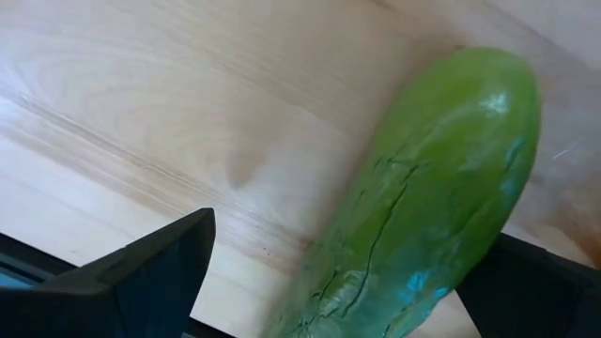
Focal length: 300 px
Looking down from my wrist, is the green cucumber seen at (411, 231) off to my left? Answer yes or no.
no
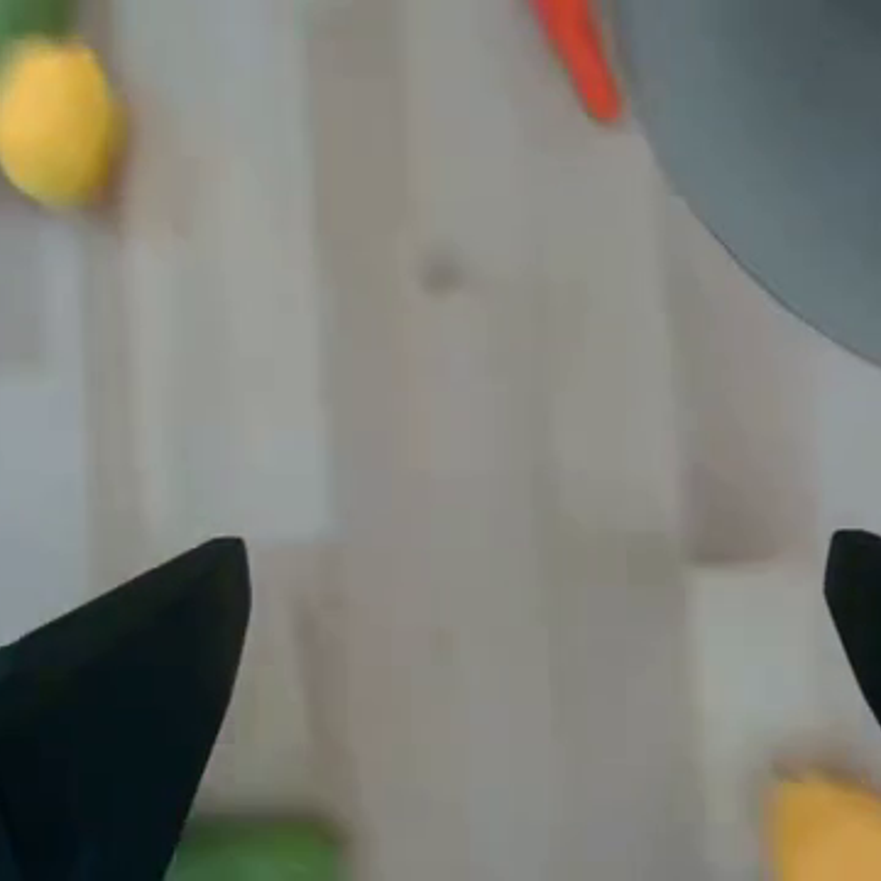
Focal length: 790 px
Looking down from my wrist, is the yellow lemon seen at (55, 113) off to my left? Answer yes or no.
yes
